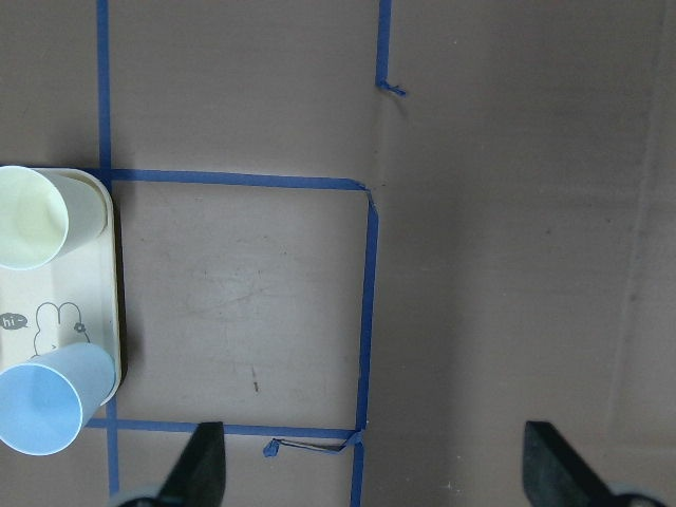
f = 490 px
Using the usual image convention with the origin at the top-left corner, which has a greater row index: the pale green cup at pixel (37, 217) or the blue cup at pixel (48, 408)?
the blue cup
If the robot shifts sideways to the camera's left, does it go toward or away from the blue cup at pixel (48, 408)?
toward
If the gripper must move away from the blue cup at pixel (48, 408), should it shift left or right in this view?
right
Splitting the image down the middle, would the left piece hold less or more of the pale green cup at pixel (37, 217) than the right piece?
more
